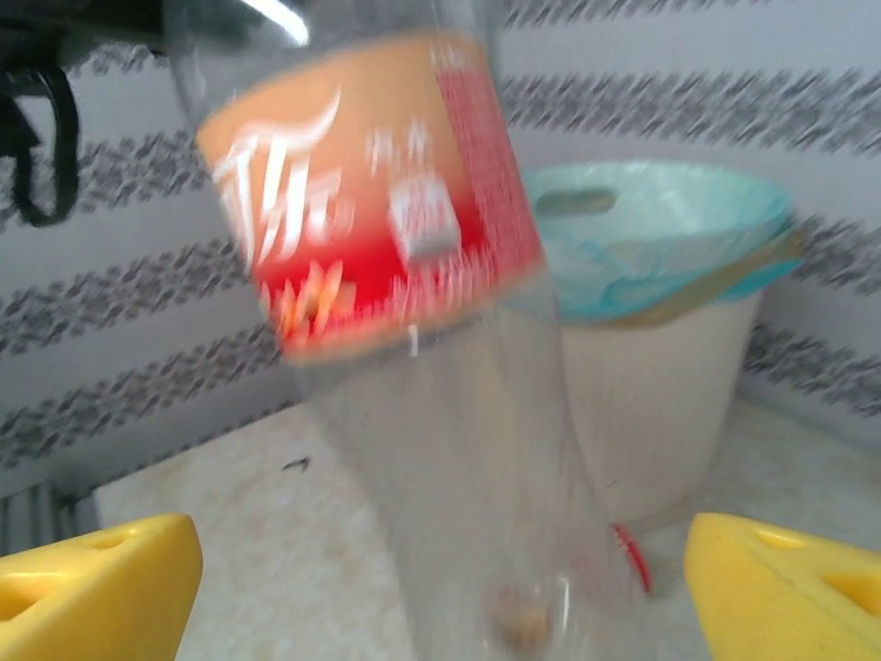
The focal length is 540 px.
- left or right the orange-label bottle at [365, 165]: Left
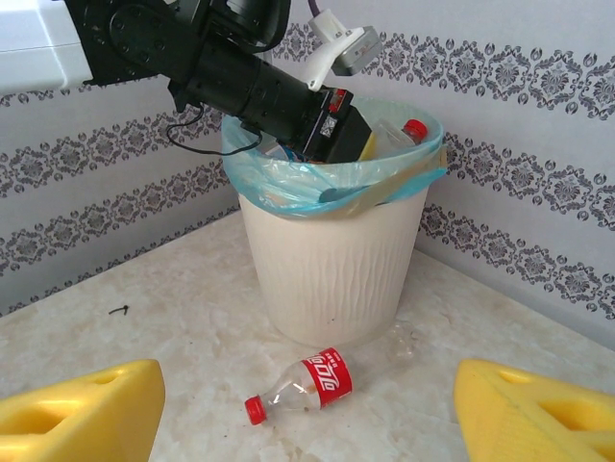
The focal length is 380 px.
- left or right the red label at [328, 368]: Right
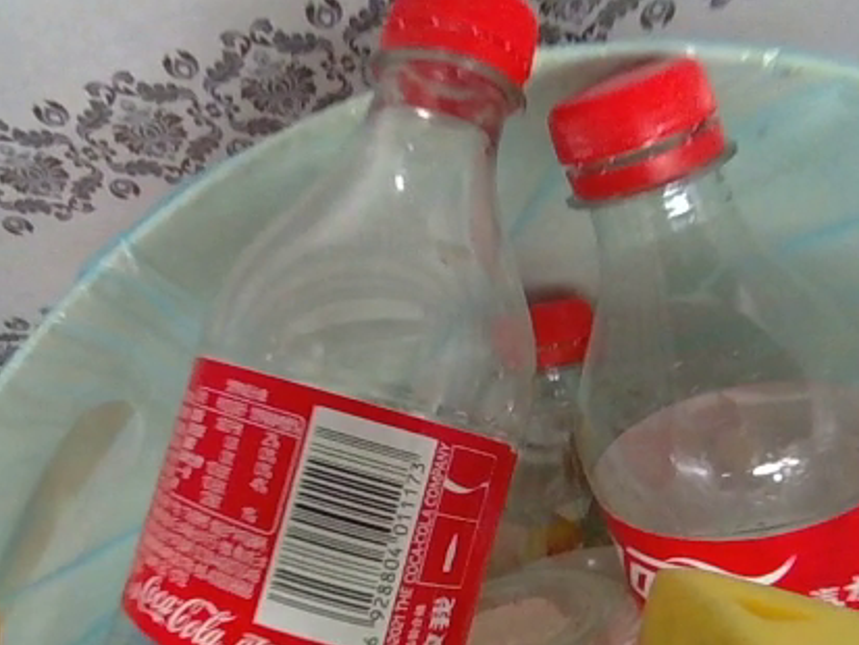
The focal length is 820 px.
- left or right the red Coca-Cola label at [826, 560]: Right
